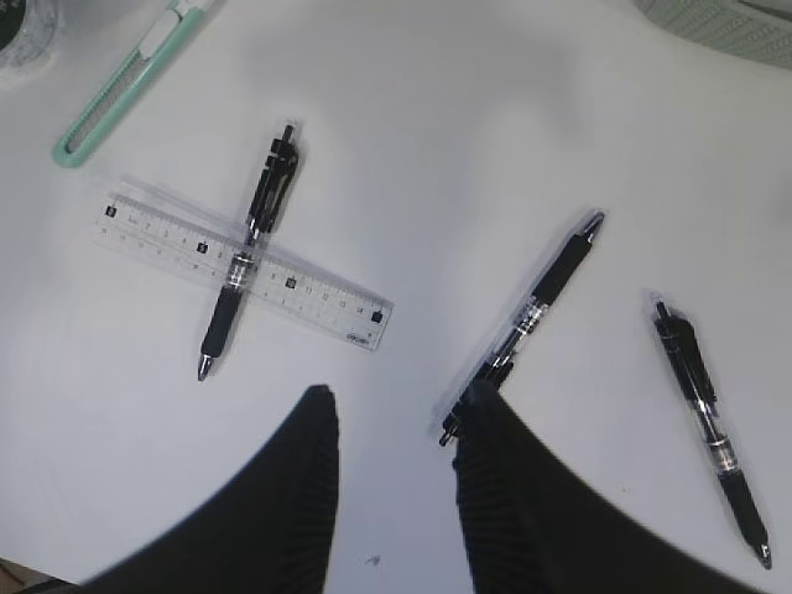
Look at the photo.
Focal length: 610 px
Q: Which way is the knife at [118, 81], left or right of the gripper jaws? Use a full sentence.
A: The side of the gripper that the knife at [118, 81] is on is the left.
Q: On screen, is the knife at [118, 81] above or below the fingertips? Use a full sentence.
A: The knife at [118, 81] appears above the fingertips in the picture.
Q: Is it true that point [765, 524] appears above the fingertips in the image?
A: No.
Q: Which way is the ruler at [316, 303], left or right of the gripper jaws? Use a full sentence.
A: The side of the gripper that the ruler at [316, 303] is on is the left.
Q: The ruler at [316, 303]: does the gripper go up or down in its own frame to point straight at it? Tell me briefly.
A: Go down.
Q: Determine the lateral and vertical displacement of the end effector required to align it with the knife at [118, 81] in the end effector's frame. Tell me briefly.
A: Shift 14.6 centimetres left and 3.0 centimetres up.
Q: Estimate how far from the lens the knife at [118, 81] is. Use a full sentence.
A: The estimated depth of the knife at [118, 81] from the camera is 33.6 centimetres.
